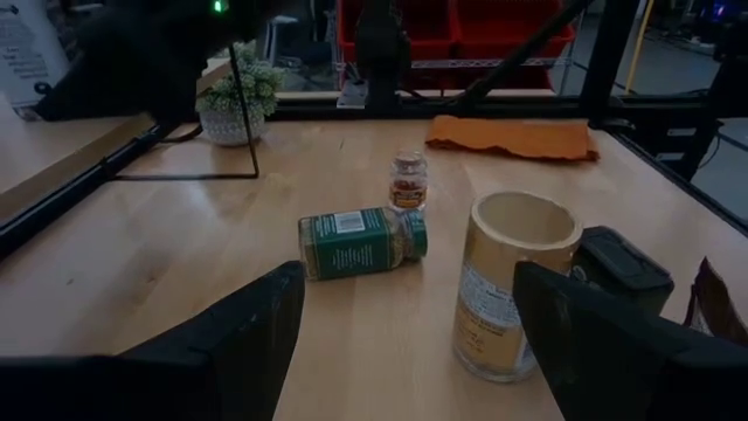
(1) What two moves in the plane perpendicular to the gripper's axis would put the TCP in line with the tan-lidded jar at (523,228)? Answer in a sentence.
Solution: To center the tan-lidded jar at (523,228) on the tool axis, the gripper moves 7.7 cm right and 3.0 cm down.
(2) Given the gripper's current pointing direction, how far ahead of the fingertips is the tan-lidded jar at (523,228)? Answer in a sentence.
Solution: Moving straight along its axis, the tool tip reaches the level of the tan-lidded jar at (523,228) after 11.3 cm.
